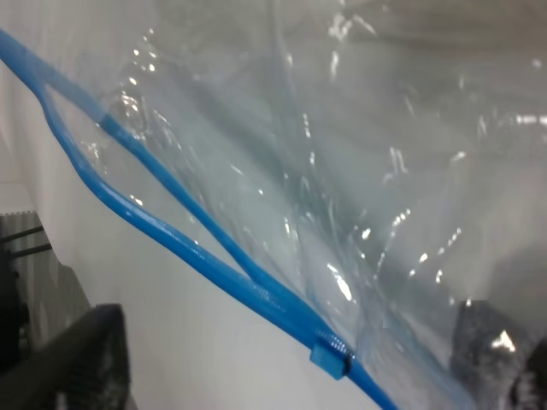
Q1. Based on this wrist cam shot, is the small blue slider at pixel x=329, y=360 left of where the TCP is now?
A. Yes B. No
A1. B

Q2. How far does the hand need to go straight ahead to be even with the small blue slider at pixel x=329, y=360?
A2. 1.6 centimeters.

